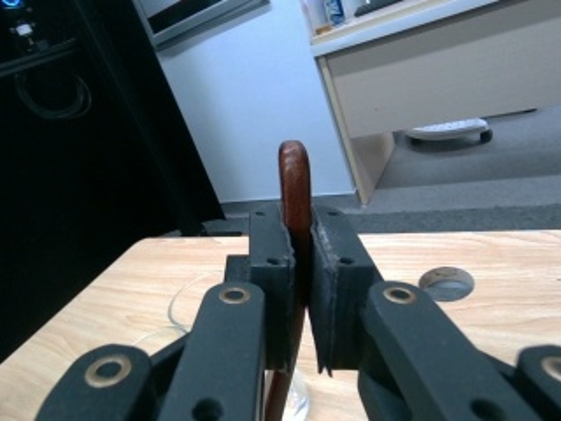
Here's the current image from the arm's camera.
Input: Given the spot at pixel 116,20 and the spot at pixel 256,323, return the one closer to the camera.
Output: the spot at pixel 256,323
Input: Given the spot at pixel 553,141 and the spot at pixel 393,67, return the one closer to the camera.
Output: the spot at pixel 393,67
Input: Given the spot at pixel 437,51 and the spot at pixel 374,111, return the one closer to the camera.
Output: the spot at pixel 437,51
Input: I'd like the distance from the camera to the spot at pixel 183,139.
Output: 158 cm
